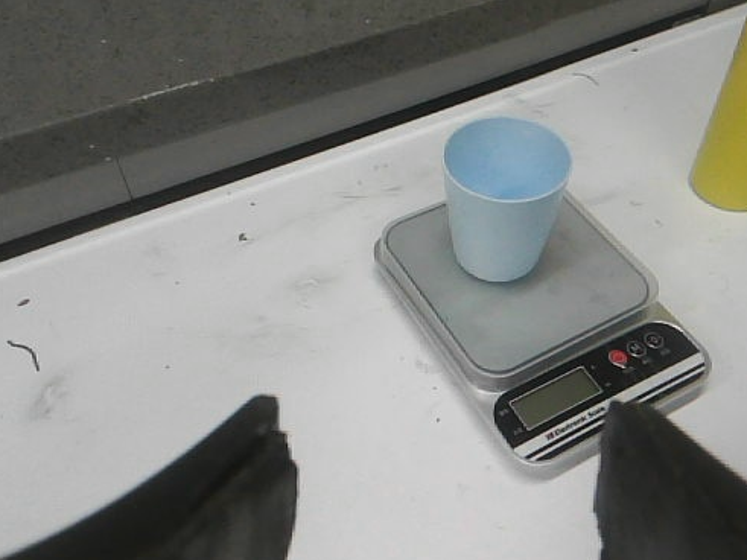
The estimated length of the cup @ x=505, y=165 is 0.099m.
